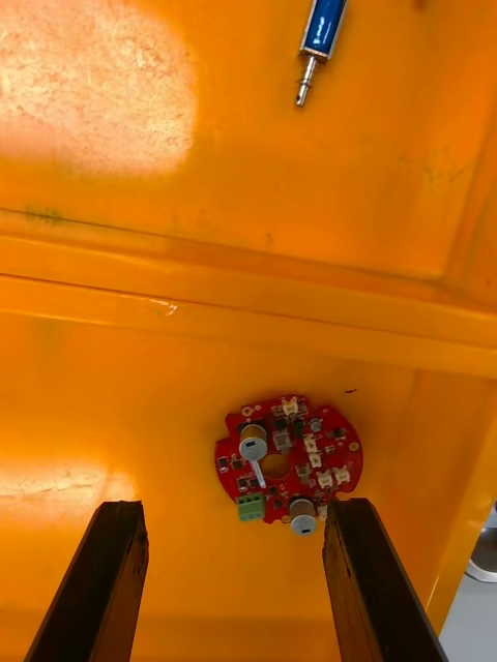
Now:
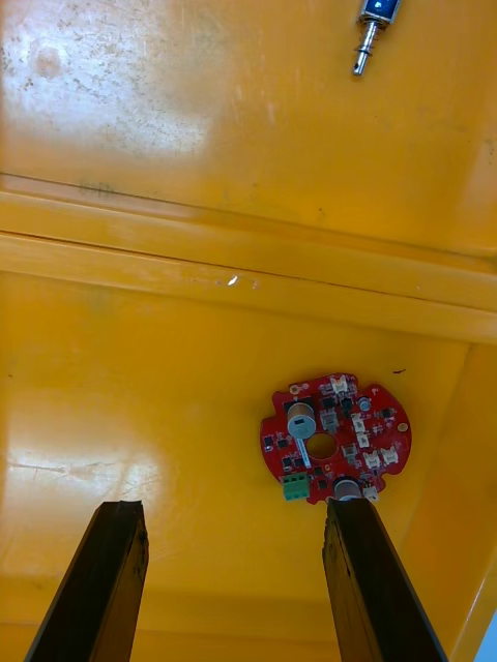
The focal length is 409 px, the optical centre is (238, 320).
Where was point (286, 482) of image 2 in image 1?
[241, 503]
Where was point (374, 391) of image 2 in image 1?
[325, 412]
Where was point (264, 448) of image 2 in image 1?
[219, 469]
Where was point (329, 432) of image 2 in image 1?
[282, 453]
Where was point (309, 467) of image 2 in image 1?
[264, 487]
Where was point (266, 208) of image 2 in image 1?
[215, 234]
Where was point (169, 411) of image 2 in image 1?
[122, 434]
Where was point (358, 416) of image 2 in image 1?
[310, 436]
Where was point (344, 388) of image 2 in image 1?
[294, 409]
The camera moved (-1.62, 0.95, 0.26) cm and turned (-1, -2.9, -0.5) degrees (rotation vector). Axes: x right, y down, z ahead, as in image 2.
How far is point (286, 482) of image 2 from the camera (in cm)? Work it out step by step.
Same point in image 1: (241, 503)
Lens distortion: small
With the camera's turn undone = (241, 503) rotated by (1, 2.9, 0.5) degrees = (260, 495)
Disparity in x = 260 - 286 = -26 px
Pixels from centre = 260 - 238 = 22 px
Depth = (focal length · move right - pixels from centre · move ahead) / disparity = (409 · (-1.62) - 22 · 0.26) / (-26) = (-662.58 - 5.72) / (-26) = -668.3 / (-26) = 25.7 cm
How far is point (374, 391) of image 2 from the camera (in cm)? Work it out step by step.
Same point in image 1: (325, 412)
Lens distortion: small
With the camera's turn undone = (325, 412) rotated by (1, 2.9, 0.5) degrees = (346, 406)
Disparity in x = 346 - 374 = -28 px
Pixels from centre = 346 - 238 = 108 px
Depth = (focal length · move right - pixels from centre · move ahead) / disparity = (409 · (-1.62) - 108 · 0.26) / (-28) = (-662.58 - 28.08) / (-28) = -690.66 / (-28) = 24.7 cm
